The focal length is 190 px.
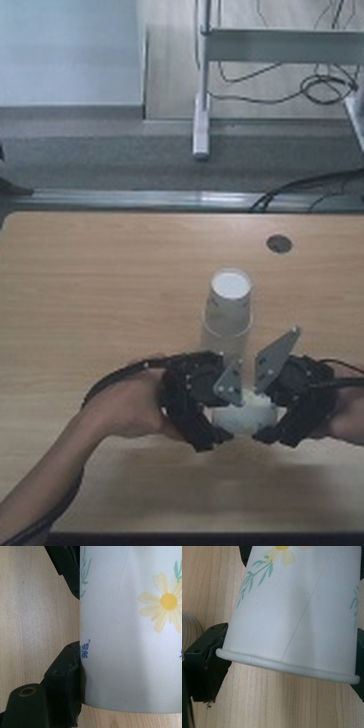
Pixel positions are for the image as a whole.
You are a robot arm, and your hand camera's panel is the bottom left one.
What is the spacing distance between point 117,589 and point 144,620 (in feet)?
0.042

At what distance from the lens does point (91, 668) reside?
0.071 meters

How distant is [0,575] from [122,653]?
186mm

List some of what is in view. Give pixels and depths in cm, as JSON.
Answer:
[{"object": "cup", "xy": [142, 625], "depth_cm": 6.1}]

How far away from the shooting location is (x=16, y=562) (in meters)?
0.207

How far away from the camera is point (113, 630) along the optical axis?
64 mm

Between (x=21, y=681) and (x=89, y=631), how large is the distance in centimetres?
13.6

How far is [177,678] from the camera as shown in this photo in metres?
0.063

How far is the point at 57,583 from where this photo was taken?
19.7 cm

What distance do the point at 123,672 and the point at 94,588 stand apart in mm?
30

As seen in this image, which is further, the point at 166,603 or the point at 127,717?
the point at 127,717

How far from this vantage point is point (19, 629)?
195 millimetres

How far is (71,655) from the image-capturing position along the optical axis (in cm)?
8.3

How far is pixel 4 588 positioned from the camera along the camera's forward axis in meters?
0.205

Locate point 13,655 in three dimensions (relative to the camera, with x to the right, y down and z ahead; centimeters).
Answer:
(-7.0, 1.8, 19.1)

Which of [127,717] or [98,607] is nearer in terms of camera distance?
[98,607]

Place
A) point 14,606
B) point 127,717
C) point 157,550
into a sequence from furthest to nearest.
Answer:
point 14,606
point 127,717
point 157,550

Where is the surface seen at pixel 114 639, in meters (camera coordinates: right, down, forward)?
(0.008, 0.001, 0.064)
